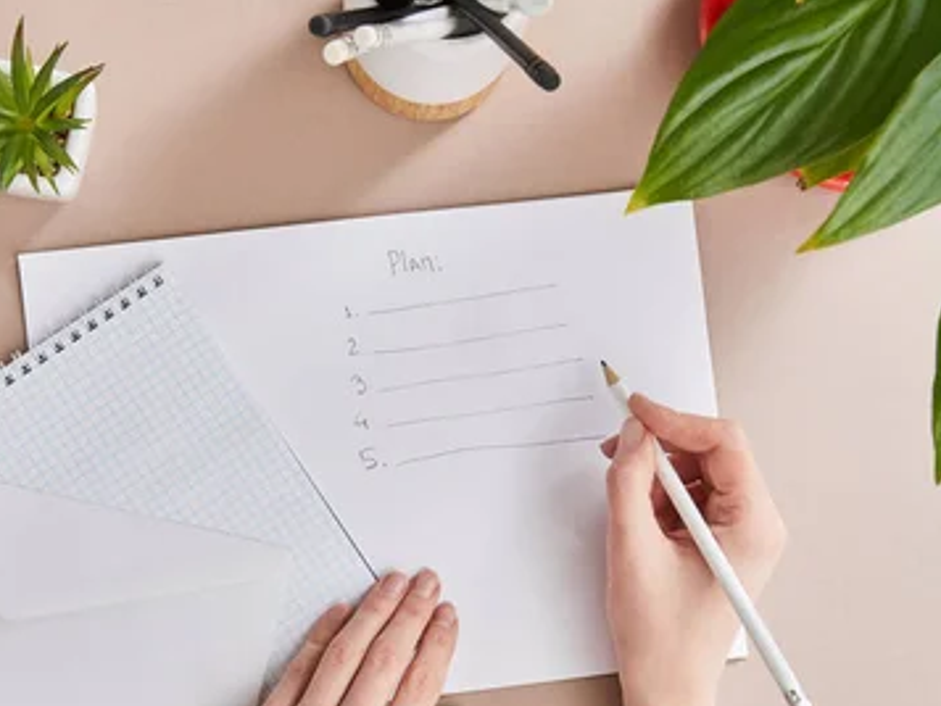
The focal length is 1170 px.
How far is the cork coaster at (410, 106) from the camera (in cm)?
73.4
